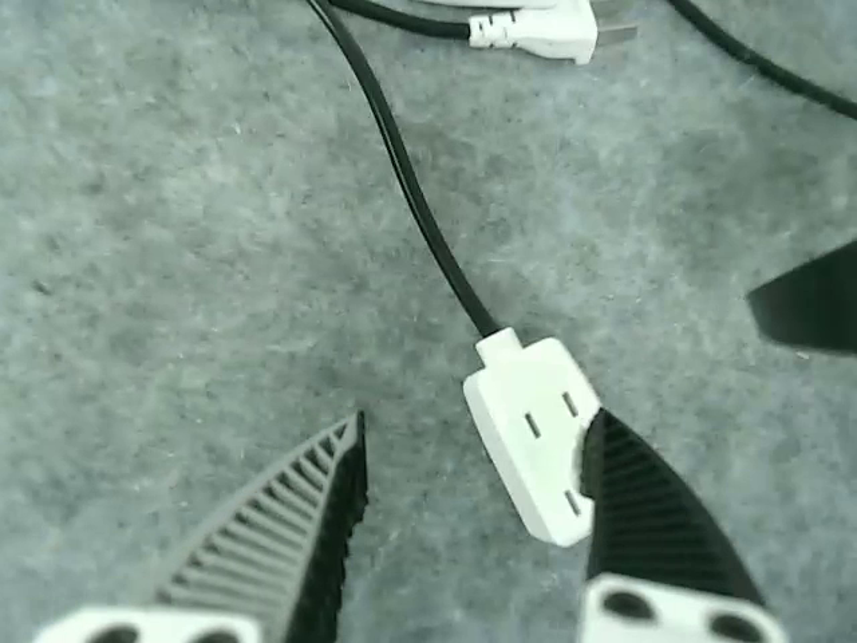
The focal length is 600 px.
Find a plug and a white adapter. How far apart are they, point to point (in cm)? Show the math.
Plug: pixel (564, 30), depth ≈ 19.0 cm
White adapter: pixel (533, 405), depth ≈ 15.9 cm
Gap across the image ≈ 11.4 cm
Depth gap = 19.0 - 15.9 = 3.1 cm
Distance = √(gap across the image² + depth gap²) = √(11.4² + 3.1²) = 11.8 cm
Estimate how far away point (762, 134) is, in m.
0.219
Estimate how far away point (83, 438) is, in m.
0.150
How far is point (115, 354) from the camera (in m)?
0.154
